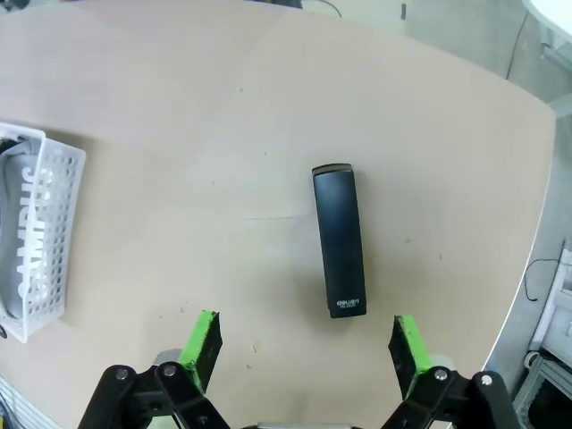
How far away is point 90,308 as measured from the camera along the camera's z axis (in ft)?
0.999

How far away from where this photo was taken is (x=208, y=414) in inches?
2.94

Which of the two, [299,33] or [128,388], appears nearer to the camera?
[128,388]

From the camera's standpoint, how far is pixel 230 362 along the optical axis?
0.936ft

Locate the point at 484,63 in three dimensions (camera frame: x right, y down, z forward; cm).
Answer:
(78.8, -62.9, 100.5)

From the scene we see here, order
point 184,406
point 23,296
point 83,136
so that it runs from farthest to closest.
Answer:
point 83,136 → point 23,296 → point 184,406

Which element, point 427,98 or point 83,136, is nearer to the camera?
point 427,98

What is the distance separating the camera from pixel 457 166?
0.820 feet

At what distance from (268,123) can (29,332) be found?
12.60 inches

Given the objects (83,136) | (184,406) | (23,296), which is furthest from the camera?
(83,136)

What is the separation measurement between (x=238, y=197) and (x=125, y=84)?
0.577 feet

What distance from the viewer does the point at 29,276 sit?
23.5cm

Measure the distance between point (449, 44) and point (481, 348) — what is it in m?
1.207

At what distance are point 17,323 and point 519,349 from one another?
1514 millimetres

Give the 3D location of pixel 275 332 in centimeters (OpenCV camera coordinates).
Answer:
(-1.0, 9.9, 27.8)

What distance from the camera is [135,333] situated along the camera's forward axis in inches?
11.72

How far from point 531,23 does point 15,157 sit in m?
1.760

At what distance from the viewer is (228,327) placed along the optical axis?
0.929 ft

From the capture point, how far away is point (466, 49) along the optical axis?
3.322 ft

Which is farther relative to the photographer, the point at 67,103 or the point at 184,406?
the point at 67,103

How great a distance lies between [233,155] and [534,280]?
1272 mm

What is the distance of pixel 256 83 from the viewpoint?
0.269 metres

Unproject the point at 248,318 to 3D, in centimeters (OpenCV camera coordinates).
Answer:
(-3.4, 8.7, 28.0)
